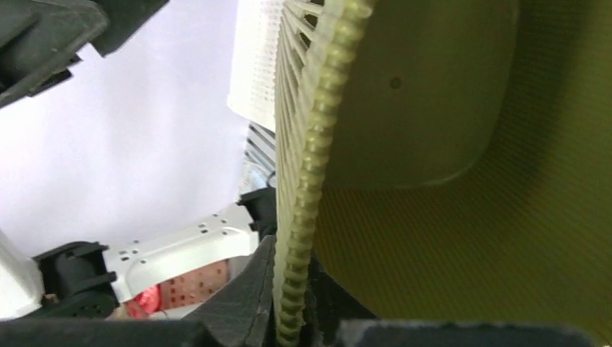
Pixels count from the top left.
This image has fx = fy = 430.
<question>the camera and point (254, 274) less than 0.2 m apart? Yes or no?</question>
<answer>Yes</answer>
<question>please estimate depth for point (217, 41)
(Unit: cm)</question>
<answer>78.6 cm</answer>
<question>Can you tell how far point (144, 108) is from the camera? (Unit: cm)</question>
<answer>76.9 cm</answer>
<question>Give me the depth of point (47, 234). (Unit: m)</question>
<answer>0.780 m</answer>
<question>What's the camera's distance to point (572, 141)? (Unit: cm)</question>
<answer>24.2 cm</answer>
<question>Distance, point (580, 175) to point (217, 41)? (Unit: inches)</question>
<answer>26.6 in</answer>
